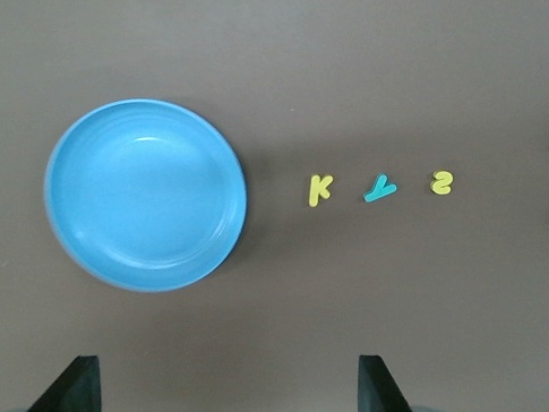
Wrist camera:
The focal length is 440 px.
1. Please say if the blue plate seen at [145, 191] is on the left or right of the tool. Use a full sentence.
Measured against the claw, the blue plate seen at [145, 191] lies left.
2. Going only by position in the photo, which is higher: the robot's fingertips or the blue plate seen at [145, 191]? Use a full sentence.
In the photo, the blue plate seen at [145, 191] appears higher than the robot's fingertips.
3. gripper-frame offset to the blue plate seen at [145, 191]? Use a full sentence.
The TCP reaches the blue plate seen at [145, 191] after a tool-frame translation of 0.106 m left, 0.045 m up and 0.292 m forward.
